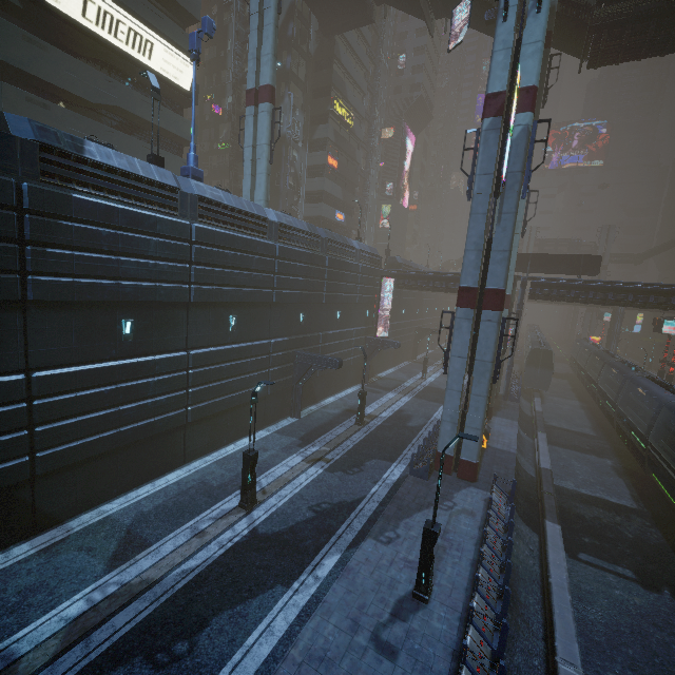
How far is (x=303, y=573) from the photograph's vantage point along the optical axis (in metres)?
11.4

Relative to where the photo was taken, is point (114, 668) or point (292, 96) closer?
point (114, 668)

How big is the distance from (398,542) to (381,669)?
466 centimetres

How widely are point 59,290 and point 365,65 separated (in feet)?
165

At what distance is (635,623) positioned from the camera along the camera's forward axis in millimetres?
11789

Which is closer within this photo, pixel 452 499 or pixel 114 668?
pixel 114 668

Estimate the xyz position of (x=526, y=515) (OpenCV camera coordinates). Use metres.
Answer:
(9.49, 8.91, 16.92)

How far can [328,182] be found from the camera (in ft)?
137

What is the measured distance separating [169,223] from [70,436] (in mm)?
9098

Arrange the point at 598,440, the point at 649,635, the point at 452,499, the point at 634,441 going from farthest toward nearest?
the point at 598,440 > the point at 634,441 > the point at 452,499 > the point at 649,635

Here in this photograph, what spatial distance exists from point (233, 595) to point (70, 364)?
32.0 ft

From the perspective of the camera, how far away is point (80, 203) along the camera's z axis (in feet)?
37.8

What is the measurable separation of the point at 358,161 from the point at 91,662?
5167cm

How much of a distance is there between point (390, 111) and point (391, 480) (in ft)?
224

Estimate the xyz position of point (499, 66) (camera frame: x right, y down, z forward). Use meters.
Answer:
(7.49, -12.52, 15.62)

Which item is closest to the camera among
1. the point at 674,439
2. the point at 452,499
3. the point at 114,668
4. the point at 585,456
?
the point at 114,668

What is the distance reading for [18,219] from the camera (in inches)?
404

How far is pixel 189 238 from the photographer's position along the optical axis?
15.3 meters

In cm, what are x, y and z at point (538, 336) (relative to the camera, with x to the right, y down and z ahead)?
(2805, -7, 4712)

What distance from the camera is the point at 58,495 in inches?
489

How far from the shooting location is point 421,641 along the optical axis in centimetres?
946

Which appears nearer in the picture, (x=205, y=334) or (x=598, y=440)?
(x=205, y=334)

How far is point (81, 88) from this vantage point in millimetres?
20500
